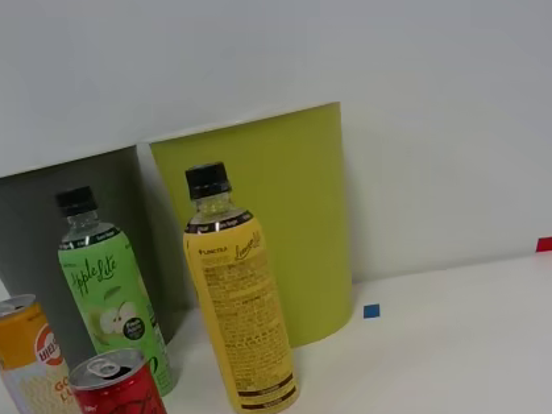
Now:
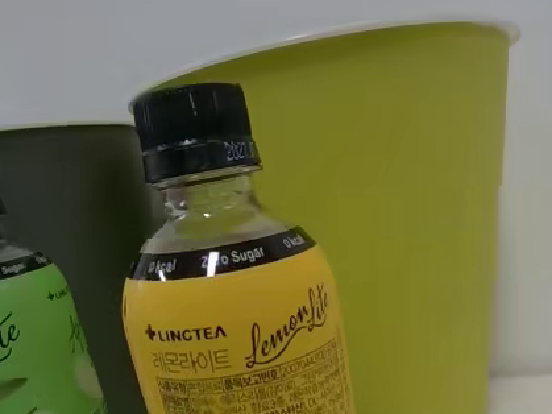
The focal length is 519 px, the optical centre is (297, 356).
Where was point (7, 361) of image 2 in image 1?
[112, 278]
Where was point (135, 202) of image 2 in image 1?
[139, 190]
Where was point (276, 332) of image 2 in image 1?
[244, 248]
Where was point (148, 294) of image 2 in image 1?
[198, 238]
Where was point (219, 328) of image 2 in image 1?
[225, 248]
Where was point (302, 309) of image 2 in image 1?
[251, 239]
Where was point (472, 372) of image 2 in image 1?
[337, 272]
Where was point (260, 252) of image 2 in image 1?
[235, 221]
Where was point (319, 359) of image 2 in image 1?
[258, 257]
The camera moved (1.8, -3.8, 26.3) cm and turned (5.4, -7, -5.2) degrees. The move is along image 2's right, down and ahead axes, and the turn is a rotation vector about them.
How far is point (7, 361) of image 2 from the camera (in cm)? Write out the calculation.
In image 1: (112, 278)
Lens distortion: small
With the camera's turn undone = (112, 278) rotated by (-5.4, 7, 5.2) degrees = (188, 316)
Disparity in x = 188 − 7 = 181 px
Pixels from centre = 188 − 297 = -109 px
Depth = (focal length × move right − pixels from centre × move ahead) ÷ disparity = (519 × 1.8 − (-109) × 26.3) ÷ 181 = (934.2 − (-2866.7)) ÷ 181 = 3800.9 ÷ 181 = 21.0 cm
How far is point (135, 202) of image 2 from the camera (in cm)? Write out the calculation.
In image 1: (139, 190)
Lens distortion: small
With the camera's turn undone = (139, 190) rotated by (-5.4, 7, 5.2) degrees = (222, 236)
Disparity in x = 222 − 135 = 87 px
Pixels from centre = 222 − 297 = -75 px
Depth = (focal length × move right − pixels from centre × move ahead) ÷ disparity = (519 × 1.8 − (-75) × 26.3) ÷ 87 = (934.2 − (-1972.5)) ÷ 87 = 2906.7 ÷ 87 = 33.4 cm
